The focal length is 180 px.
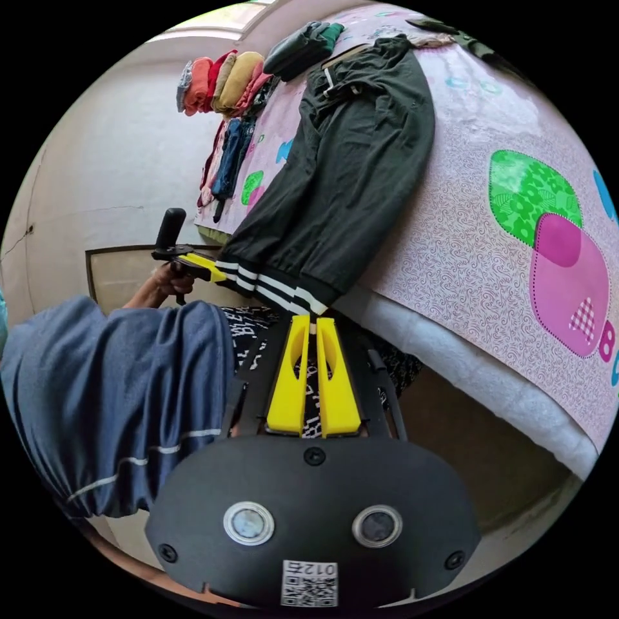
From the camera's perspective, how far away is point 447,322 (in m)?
0.18

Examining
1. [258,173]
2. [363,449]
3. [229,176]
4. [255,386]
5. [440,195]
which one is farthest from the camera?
[229,176]

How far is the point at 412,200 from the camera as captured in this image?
19.4 centimetres

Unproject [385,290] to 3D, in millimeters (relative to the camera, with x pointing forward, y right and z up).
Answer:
(239, 109, 36)

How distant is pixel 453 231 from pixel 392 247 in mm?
88

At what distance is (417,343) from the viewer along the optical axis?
0.700 ft

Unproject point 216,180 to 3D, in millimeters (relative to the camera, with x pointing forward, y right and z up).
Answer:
(786, -529, 773)

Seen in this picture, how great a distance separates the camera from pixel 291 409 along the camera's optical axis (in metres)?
0.06

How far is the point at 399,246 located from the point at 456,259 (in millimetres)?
80

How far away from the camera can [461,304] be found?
163 mm

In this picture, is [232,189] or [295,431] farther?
[232,189]

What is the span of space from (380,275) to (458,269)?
4.26 inches

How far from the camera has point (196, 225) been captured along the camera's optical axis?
74.98 inches

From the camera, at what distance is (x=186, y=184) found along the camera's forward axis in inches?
60.89

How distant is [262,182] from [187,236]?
2.09m

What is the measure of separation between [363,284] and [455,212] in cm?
16.6

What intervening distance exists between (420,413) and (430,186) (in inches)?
43.22

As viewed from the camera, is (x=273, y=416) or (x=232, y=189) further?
(x=232, y=189)

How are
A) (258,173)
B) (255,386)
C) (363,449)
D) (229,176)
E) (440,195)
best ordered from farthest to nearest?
(229,176) > (258,173) > (440,195) > (255,386) > (363,449)

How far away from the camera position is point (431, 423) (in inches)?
30.54

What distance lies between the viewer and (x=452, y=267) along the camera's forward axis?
0.557 ft

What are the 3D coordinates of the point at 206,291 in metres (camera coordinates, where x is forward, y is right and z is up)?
(2.447, -1.525, 0.359)
